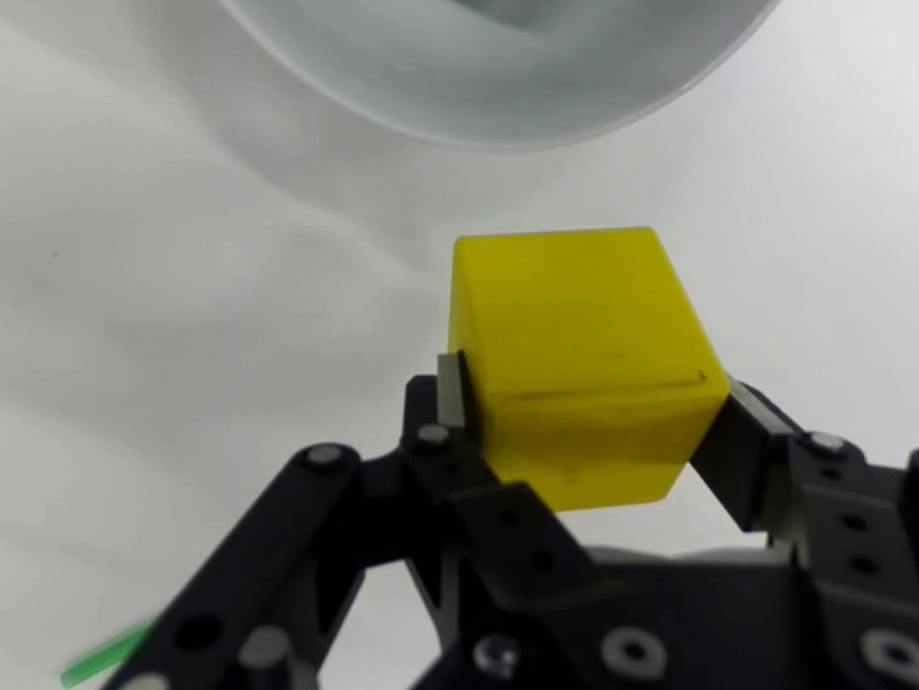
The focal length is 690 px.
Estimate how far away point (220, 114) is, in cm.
22.0
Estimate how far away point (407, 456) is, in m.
0.123
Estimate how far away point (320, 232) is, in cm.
24.5
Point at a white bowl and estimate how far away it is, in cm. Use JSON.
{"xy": [487, 57], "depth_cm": 21.2}
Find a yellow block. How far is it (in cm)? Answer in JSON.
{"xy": [576, 330], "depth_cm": 14.8}
